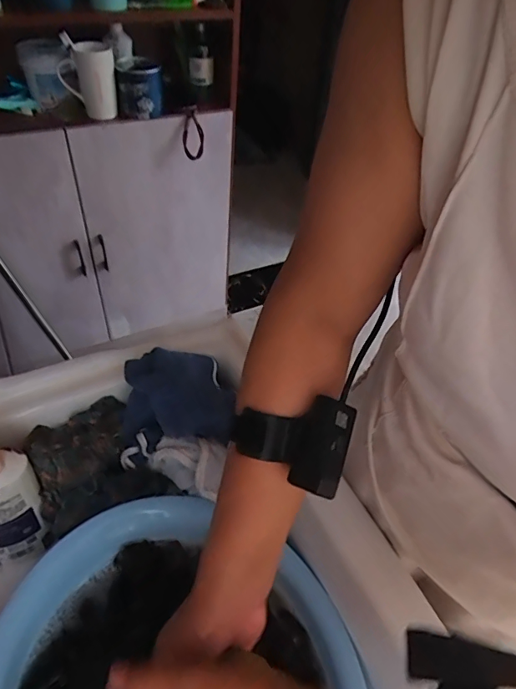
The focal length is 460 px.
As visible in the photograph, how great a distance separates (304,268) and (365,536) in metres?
0.306

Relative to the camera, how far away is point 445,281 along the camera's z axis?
0.262 metres

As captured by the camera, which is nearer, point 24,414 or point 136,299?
point 24,414

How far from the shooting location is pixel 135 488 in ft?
1.790

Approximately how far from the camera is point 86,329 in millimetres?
1444

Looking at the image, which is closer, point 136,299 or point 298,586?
point 298,586

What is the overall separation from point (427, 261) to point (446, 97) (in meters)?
0.085

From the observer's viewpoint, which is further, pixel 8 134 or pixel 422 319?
pixel 8 134

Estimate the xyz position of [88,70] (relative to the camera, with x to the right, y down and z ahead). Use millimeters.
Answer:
(-395, -639, 1085)

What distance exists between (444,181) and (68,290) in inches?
50.05

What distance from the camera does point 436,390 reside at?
0.319 m

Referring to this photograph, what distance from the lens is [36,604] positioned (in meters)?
0.480

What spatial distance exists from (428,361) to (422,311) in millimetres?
39

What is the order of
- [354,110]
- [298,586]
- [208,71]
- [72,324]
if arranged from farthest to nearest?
1. [72,324]
2. [208,71]
3. [298,586]
4. [354,110]

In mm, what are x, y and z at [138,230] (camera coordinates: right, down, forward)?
(-346, -329, 1341)

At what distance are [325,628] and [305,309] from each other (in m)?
0.338

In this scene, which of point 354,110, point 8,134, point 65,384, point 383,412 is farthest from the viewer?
point 8,134

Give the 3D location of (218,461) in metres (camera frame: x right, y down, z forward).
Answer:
(-0.046, 0.137, 0.541)

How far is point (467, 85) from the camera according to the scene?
0.211m

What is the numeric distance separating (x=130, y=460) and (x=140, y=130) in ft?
2.999

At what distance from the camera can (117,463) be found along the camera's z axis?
556mm

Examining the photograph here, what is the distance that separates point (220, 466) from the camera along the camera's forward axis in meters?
0.539

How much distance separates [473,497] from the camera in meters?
0.340
